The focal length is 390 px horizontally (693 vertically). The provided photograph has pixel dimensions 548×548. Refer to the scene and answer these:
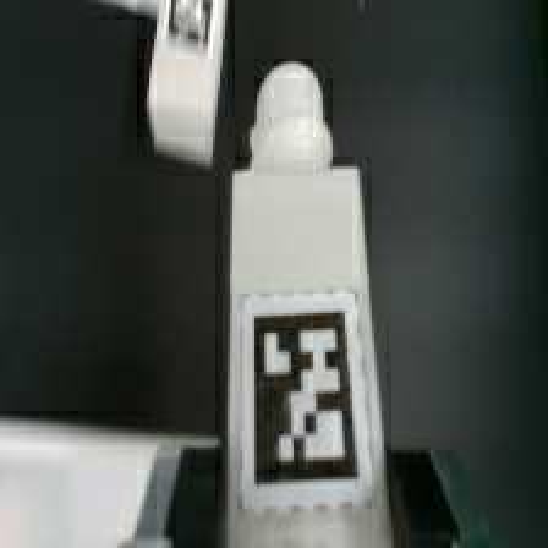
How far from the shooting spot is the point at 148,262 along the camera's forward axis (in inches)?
7.97

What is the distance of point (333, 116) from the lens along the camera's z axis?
231 mm

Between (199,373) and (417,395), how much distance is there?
0.121m

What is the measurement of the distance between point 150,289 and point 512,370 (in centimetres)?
21.0

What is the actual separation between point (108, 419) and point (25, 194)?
7.8cm

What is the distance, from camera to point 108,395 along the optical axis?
0.191m

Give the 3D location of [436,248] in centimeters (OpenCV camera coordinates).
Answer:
(9.5, -0.7, 23.3)

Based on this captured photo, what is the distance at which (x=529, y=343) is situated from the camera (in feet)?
0.775

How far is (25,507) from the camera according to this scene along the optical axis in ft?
0.580

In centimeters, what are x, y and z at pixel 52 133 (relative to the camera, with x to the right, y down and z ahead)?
(-11.8, -4.0, 20.3)

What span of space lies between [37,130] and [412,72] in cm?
21.6

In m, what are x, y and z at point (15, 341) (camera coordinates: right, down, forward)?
(-0.127, 0.019, 0.187)

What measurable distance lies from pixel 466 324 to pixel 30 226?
0.240m

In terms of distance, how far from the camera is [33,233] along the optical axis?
0.195 metres

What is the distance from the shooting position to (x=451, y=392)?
0.731 feet

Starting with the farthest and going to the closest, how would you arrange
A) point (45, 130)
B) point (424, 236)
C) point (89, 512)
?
point (424, 236), point (45, 130), point (89, 512)

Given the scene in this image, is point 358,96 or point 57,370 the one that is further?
point 358,96

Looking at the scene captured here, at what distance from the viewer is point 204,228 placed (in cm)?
21.0

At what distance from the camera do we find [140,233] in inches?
8.03

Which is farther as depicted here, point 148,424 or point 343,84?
point 343,84

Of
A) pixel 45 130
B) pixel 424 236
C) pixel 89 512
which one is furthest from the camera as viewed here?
pixel 424 236

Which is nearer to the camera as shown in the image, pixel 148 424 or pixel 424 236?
pixel 148 424

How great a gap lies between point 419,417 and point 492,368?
0.051 metres
